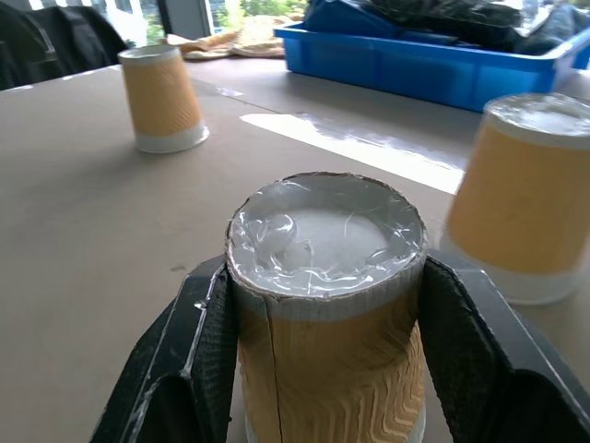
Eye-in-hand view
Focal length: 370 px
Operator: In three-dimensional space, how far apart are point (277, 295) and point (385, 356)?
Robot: 1.3 inches
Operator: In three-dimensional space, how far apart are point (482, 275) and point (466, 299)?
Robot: 0.3 inches
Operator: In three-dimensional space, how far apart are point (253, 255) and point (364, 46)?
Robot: 15.8 inches
